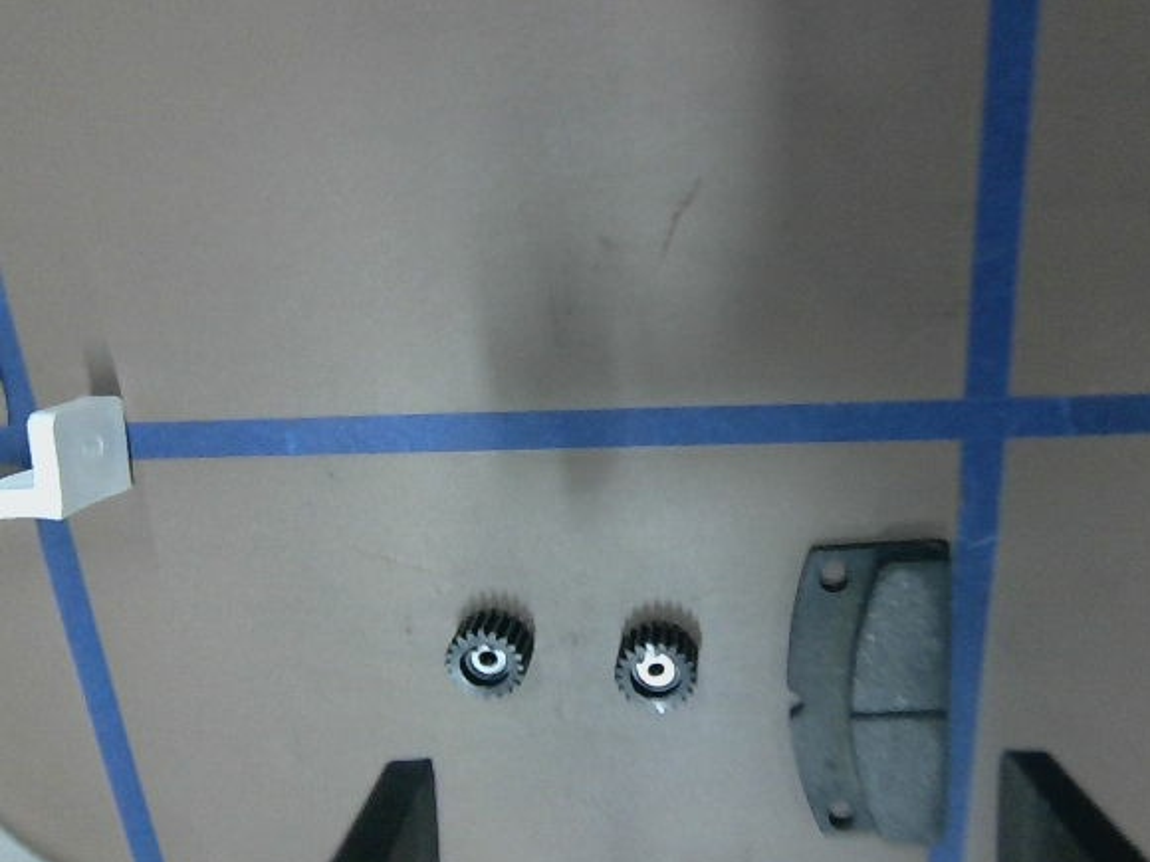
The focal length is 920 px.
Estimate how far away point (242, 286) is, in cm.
21.8
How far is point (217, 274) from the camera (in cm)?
21.8
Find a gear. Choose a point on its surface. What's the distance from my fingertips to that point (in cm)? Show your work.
Where the fingertips would meet: at (711, 775), depth ≈ 16.0 cm
Gear: at (490, 648), depth ≈ 23.7 cm
Ahead = object depth − fingertip depth = 23.7 − 16.0 = 7.7 cm
Right of the fingertips ≈ -5.1 cm
Down from the fingertips ≈ -0.5 cm
Total distance = √(ahead² + right² + down²) = √(7.7² + (-5.1)² + (-0.5)²) = 9.2 cm
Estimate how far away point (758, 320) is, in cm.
21.2
